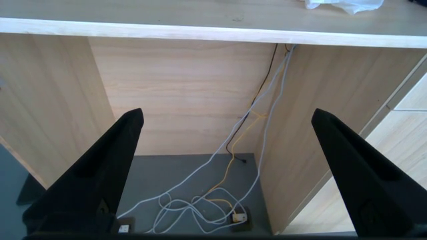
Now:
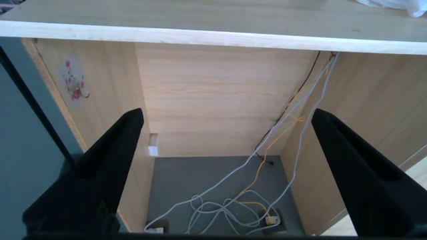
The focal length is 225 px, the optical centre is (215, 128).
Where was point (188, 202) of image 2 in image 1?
[154, 199]
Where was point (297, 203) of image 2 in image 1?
[265, 201]
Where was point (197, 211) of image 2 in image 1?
[164, 209]
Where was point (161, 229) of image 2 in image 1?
[127, 226]
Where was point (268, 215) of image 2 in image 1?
[234, 212]
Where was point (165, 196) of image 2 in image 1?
[134, 193]
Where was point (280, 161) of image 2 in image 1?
[253, 159]
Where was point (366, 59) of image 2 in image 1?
[313, 54]
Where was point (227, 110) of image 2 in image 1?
[192, 107]
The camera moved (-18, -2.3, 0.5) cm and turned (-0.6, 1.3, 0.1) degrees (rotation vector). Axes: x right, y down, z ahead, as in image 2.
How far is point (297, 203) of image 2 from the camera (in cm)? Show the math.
Match in image 1: (265, 201)
Lens distortion: small
Without the rotation = (265, 201) rotated by (0.6, -1.3, -0.1) degrees = (260, 198)
Shift in x = 260 - 297 = -37 px
Pixels from centre = 260 - 215 = 45 px
Depth = (focal length × move right - pixels from centre × move ahead) / shift = (225 × (-18) - 45 × 0.5) / (-37) = (-4050 - 22.5) / (-37) = -4072.5 / (-37) = 110.1 cm
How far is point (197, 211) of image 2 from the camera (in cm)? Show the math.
Match in image 1: (164, 209)
Lens distortion: small
Without the rotation = (164, 209) rotated by (0.6, -1.3, -0.1) degrees = (159, 207)
Shift in x = 159 - 197 = -38 px
Pixels from centre = 159 - 215 = -56 px
Depth = (focal length × move right - pixels from centre × move ahead) / shift = (225 × (-18) - (-56) × 0.5) / (-38) = (-4050 - (-28)) / (-38) = -4022 / (-38) = 105.8 cm
